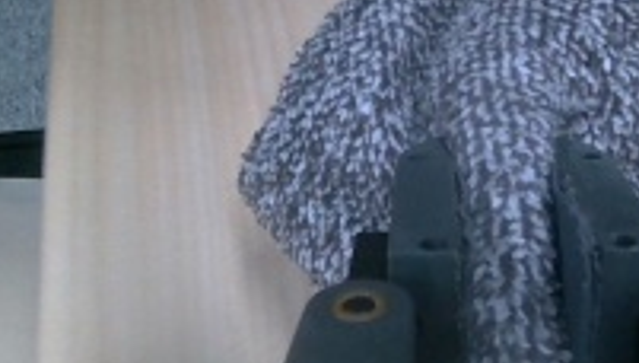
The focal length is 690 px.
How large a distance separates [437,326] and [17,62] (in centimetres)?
111.6

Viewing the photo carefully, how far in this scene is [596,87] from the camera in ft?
0.435

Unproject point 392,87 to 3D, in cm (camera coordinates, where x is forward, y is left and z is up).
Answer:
(13.2, -1.4, 1.8)

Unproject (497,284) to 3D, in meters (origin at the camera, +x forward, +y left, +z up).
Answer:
(0.086, -0.023, -0.013)

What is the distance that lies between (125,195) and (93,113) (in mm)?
27

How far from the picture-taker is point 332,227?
0.389 feet

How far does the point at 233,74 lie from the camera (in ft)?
0.604

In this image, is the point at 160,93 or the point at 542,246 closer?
the point at 542,246

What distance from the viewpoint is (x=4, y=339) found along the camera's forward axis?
0.210m

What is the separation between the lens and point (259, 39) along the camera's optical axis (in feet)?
0.614

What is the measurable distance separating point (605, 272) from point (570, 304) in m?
0.011

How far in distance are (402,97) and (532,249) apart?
51 millimetres

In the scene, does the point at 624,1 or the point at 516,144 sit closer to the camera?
the point at 516,144

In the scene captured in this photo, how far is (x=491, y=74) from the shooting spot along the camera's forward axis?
12.7cm

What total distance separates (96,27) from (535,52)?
0.123 metres

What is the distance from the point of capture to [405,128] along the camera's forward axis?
12.5cm

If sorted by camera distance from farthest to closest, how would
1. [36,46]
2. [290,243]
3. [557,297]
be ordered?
[36,46]
[290,243]
[557,297]

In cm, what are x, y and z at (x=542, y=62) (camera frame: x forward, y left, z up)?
(13.3, -4.5, 2.4)

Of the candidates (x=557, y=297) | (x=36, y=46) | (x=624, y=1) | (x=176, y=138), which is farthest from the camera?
(x=36, y=46)

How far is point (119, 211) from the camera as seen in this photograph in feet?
0.567

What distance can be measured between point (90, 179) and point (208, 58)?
42mm

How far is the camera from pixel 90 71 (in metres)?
0.193
